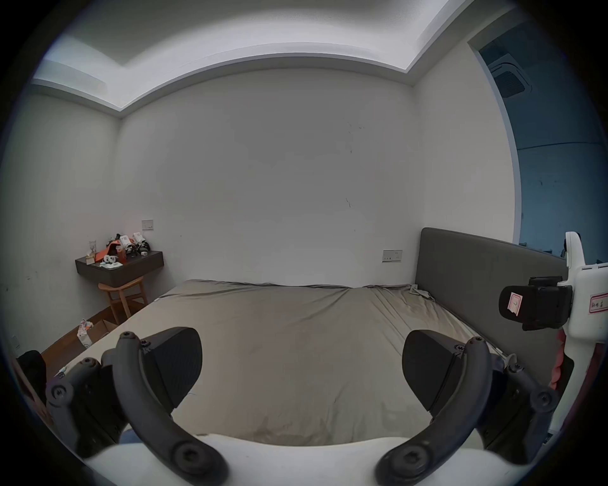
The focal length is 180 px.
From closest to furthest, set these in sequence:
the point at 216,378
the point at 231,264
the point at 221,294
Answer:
the point at 216,378 → the point at 221,294 → the point at 231,264

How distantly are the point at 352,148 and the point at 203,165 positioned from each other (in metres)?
1.170

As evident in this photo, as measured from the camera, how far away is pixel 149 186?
121.8 cm

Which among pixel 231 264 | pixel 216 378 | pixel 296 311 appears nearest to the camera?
pixel 216 378

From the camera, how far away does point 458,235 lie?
85.6 centimetres

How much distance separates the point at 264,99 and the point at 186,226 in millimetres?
1215

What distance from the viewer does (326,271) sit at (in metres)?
1.362

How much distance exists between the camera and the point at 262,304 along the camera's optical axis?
1.077 meters

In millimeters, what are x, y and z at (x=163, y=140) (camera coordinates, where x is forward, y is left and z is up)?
(1143, 1293, 954)

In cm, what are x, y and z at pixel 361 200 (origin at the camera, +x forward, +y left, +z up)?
(126.9, -42.5, 32.1)

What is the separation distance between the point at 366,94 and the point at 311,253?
142.6 cm

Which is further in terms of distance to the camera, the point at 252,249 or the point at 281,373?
the point at 252,249

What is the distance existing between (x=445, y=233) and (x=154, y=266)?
230.3cm

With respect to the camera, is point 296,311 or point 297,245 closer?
point 296,311

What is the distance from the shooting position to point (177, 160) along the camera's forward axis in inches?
46.81

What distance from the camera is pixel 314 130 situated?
3.854 feet

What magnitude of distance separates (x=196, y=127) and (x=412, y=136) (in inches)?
71.99

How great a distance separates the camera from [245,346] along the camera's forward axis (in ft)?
2.233

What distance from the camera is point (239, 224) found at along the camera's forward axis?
1.296m

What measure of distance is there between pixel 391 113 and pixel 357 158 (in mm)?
576

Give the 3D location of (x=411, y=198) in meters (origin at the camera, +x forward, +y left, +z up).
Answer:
(1.263, -0.870, 0.363)

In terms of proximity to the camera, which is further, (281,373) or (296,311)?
(296,311)

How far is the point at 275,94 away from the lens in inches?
43.72
